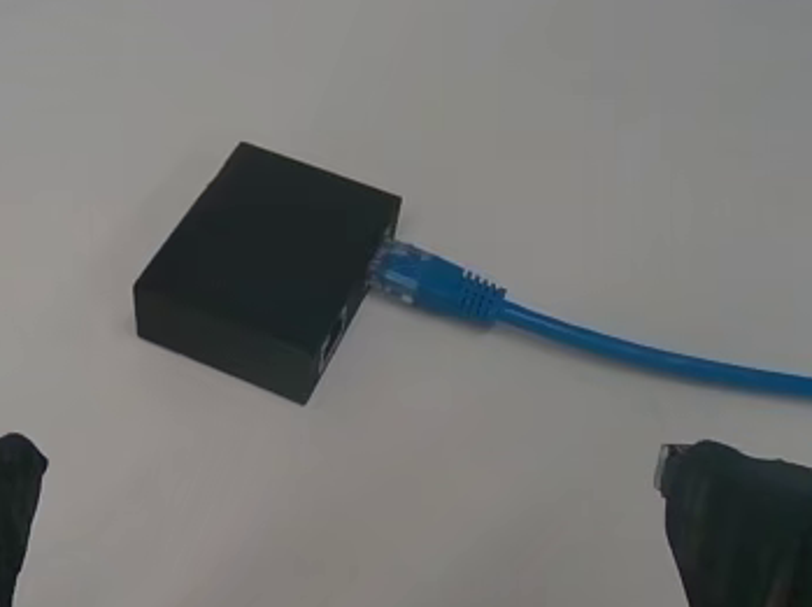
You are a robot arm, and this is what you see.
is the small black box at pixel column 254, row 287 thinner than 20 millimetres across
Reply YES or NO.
NO
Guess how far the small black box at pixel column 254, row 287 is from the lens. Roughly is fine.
21 centimetres
